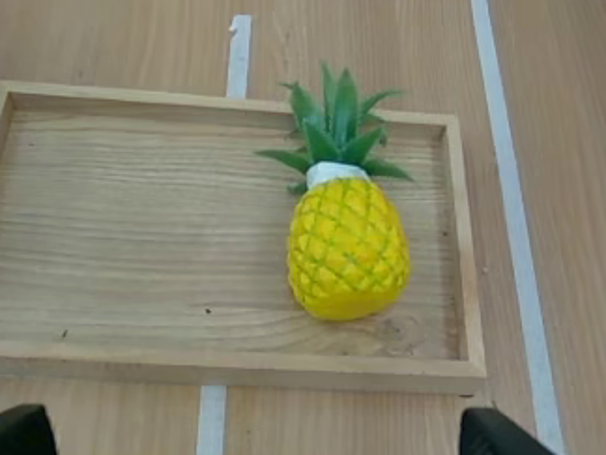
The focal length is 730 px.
Estimate the distance between the camera and the point at (206, 10). (Unit: centimeters) Leave out the unit. 48.0
Depth order question: does the wooden tray at (111, 244) come after the yellow pineapple at (343, 227) going away from the camera? Yep
Using depth, how far is the yellow pineapple at (343, 227) from the wooden tray at (111, 244) (centimeters)? Leave out the unit. 12.7
Looking at this photo, is the point at (260, 440) or the point at (571, 236) farther from where the picture was taken? point at (571, 236)
Depth to the point at (500, 126), please. (Unit: centimeters) Leave out the unit. 44.7
Order the point at (333, 62) and the point at (360, 371) by distance to the camera: which is closest? point at (360, 371)
Give me the range from the camera to the point at (558, 90). (Unit: centimeters) Leave out the unit. 46.7
